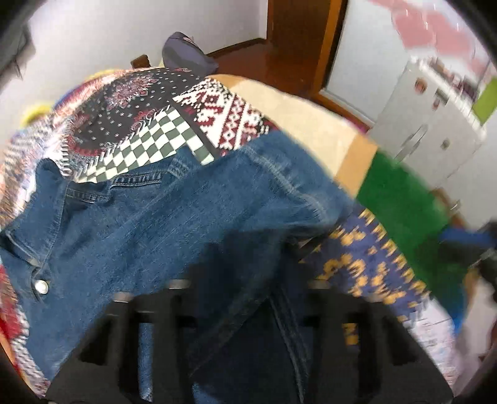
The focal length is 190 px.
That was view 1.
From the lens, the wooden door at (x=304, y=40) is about 119.6 cm away.
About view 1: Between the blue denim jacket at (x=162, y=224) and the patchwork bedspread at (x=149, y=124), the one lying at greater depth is the patchwork bedspread.
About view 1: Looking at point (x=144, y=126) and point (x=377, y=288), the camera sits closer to point (x=377, y=288).
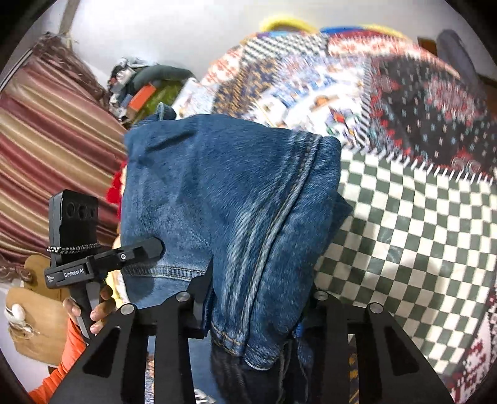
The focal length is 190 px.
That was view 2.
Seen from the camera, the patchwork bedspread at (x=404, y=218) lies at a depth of 13.9 cm.
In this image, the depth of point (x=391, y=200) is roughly 15.0 cm.
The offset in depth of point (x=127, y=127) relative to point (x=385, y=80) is 124.3 cm.
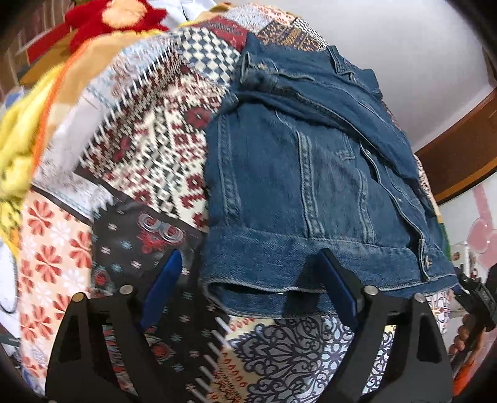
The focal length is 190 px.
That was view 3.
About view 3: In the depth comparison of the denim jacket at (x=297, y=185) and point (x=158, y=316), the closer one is point (x=158, y=316).
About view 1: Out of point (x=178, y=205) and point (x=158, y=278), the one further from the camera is point (x=178, y=205).
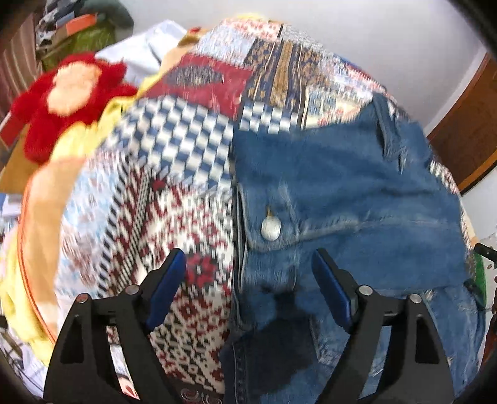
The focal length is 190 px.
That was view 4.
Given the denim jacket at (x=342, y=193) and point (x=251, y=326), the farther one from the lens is the denim jacket at (x=342, y=193).
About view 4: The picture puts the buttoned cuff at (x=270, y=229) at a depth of 17.8 cm.
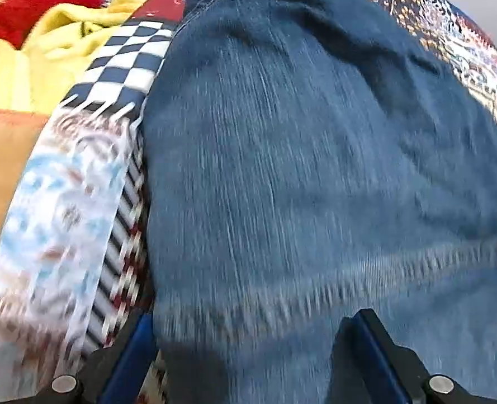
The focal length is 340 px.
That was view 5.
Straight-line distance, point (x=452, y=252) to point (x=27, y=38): 34.9 cm.
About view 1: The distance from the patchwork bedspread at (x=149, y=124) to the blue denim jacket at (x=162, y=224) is 15.4 cm.
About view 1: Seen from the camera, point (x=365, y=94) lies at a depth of 77.1 cm.
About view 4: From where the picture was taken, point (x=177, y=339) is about 14.4 cm away.
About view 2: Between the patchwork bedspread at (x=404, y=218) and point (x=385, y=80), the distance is 20.5 cm.
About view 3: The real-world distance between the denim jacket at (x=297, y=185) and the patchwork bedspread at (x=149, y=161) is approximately 15.2 cm.
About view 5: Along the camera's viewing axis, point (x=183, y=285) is 10.2 cm out.
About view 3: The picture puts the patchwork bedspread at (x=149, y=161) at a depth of 17.9 cm.
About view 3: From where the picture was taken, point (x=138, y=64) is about 15.4 cm away.
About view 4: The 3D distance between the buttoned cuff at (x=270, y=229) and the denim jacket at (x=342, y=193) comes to 9.7 cm.
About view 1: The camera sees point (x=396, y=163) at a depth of 15.5 cm.
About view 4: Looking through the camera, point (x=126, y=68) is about 29.9 cm away.
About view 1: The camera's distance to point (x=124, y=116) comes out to 22.3 cm.
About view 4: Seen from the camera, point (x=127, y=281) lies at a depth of 15.5 cm.
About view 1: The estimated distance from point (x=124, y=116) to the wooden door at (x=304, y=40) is 175.0 cm.
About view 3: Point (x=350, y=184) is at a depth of 18.1 cm.
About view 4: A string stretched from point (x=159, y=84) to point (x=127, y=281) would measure 29.5 cm.
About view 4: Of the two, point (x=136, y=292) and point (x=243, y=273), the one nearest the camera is point (x=136, y=292).
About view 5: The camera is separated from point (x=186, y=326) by 9.6 cm.
